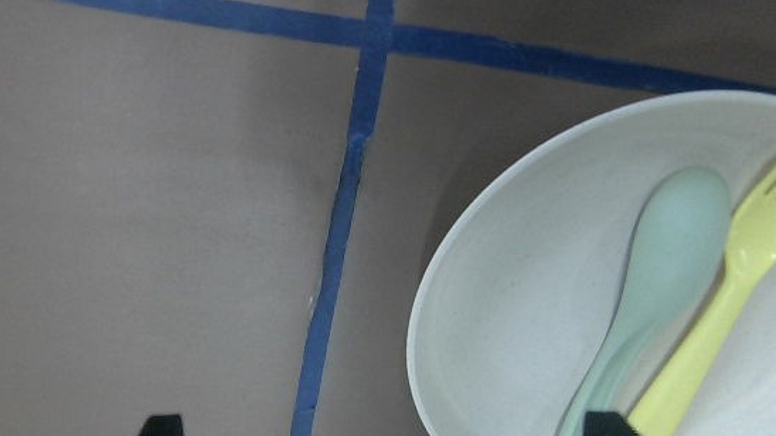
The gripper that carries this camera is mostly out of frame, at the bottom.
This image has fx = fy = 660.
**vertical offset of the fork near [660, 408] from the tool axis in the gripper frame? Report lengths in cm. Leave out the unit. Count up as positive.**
-5

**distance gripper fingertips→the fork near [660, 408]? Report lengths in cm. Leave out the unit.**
19

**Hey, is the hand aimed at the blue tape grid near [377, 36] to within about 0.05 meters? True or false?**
False.

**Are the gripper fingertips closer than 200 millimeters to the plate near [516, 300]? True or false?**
True.

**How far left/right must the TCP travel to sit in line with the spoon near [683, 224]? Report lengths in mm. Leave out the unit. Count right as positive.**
121

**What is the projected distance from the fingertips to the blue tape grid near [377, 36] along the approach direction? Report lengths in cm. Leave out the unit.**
10

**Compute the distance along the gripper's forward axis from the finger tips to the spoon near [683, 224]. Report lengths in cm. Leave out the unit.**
11

